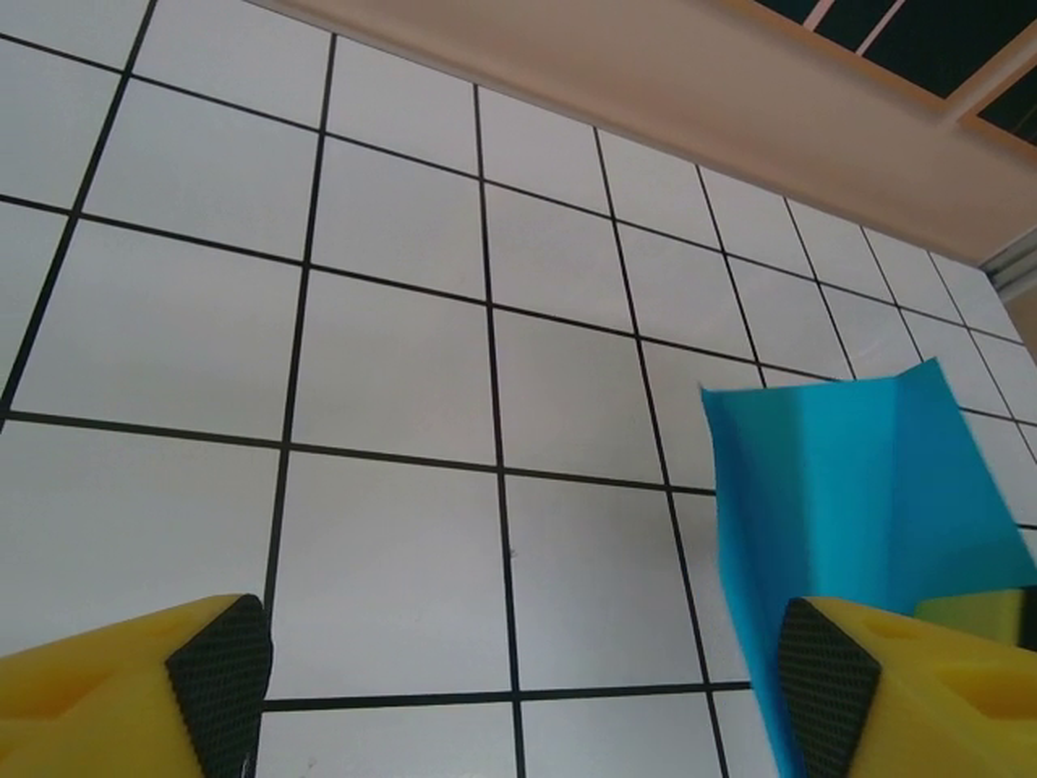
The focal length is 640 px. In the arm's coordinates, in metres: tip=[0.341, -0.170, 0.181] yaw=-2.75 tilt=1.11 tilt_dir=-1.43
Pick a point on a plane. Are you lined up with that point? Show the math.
Plane: at (843, 488)
Spot straight below the gripper: (306, 734)
Gap right in the image: about 0.138 m
Gap up in the image: about 0.066 m
Image right, in the arm's axes = (cos(yaw), sin(yaw)) = (cos(-2.75), sin(-2.75)) = (-0.924, -0.382)
Image up, in the arm's axes = (-sin(yaw), cos(yaw)) = (0.382, -0.924)
Move = gap right * image right + gap up * image up = 0.138 * (-0.924, -0.382) + 0.066 * (0.382, -0.924) = (-0.102, -0.114) m
Goal = tip + move = (0.341, -0.170) + (-0.102, -0.114) = (0.239, -0.284) m
Distance to move = sqrt((-0.102)^2 + (-0.114)^2) = 0.153 m
Lined up (within 0.02 m)? 0.153 >= 0.02, so no
